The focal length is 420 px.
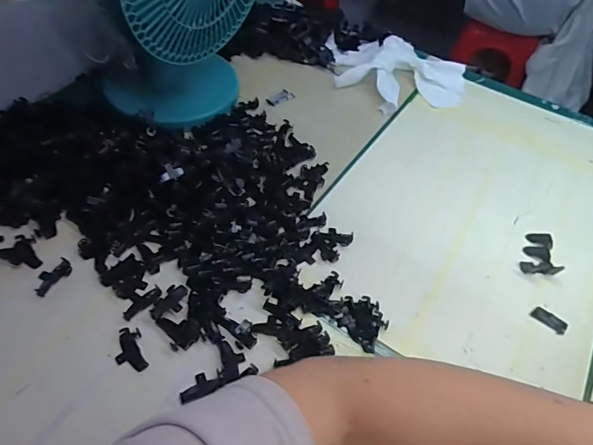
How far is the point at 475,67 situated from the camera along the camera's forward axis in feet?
7.392

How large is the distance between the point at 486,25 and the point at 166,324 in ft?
6.567

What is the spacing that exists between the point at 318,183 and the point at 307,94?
207mm

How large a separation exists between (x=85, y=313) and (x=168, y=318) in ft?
0.271

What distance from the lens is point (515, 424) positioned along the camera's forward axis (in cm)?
25.8

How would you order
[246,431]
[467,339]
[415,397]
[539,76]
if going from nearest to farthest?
[246,431] → [415,397] → [467,339] → [539,76]

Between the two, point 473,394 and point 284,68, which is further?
point 284,68

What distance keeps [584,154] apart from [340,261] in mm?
447

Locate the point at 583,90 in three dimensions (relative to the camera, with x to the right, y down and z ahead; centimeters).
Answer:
(127.0, -58.7, 194.7)

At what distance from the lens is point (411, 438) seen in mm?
255

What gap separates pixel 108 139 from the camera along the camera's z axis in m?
0.498

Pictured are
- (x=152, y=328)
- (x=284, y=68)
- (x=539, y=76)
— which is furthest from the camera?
(x=539, y=76)

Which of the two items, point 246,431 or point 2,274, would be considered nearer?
point 246,431

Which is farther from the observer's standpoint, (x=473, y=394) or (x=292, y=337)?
(x=292, y=337)

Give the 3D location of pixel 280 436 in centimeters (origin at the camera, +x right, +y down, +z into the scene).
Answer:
(-0.9, 11.1, 21.8)

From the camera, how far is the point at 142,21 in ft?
1.418

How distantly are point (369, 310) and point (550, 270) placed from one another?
22.7 centimetres

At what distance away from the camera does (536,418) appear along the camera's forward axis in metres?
0.258

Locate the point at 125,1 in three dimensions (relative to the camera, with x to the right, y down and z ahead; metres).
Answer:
(-0.169, -0.219, 0.406)

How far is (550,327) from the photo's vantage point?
1.491 ft

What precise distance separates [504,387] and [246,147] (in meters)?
0.396

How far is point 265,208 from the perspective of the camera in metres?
0.498

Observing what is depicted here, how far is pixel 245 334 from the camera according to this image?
0.400 m
